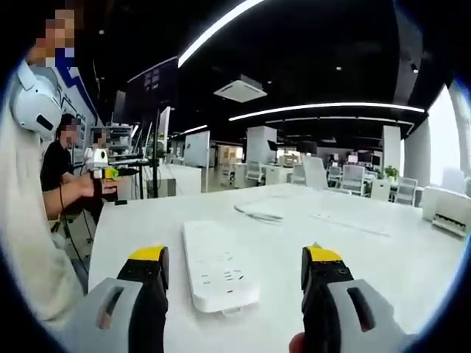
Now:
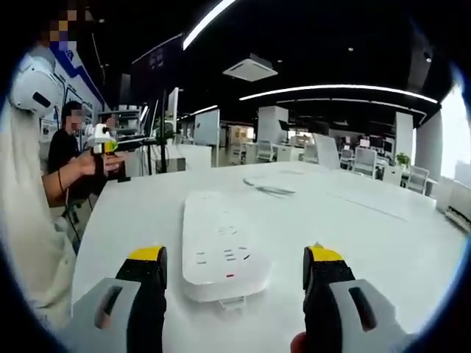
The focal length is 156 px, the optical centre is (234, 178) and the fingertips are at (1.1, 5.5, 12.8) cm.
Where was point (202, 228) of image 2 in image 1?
[202, 254]
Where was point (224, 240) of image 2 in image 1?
[222, 264]
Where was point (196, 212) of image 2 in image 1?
[194, 240]
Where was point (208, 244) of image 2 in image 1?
[210, 268]
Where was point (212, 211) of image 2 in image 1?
[208, 238]
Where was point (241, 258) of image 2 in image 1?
[237, 278]
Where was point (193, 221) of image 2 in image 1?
[193, 249]
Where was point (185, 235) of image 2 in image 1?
[188, 260]
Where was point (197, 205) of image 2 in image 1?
[194, 233]
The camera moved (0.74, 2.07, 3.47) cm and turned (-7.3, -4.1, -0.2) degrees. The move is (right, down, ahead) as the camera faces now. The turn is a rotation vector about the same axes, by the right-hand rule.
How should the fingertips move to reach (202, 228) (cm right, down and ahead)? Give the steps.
Same point in image 1: (202, 254)
Lens distortion: too large to triangulate
Depth by eye ≈ 16.2 cm
Right of the camera ≈ -3.6 cm
Down from the camera ≈ 5.4 cm
From the fingertips = (right, down, depth) - fingertips = (-3.6, 5.4, 16.2) - (1.1, 5.5, 12.8) = (-4.7, -0.1, 3.4) cm
Would the fingertips close on that exact spot? no
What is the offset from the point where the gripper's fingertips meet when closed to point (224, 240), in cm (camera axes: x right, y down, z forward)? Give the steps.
Same point in image 1: (222, 264)
Lens distortion: too large to triangulate
Depth by eye ≈ 14.3 cm
Right of the camera ≈ -1.0 cm
Down from the camera ≈ 6.0 cm
From the fingertips = (right, down, depth) - fingertips = (-1.0, 6.0, 14.3) - (1.1, 5.5, 12.8) = (-2.1, 0.5, 1.5) cm
Would the fingertips close on that exact spot? no
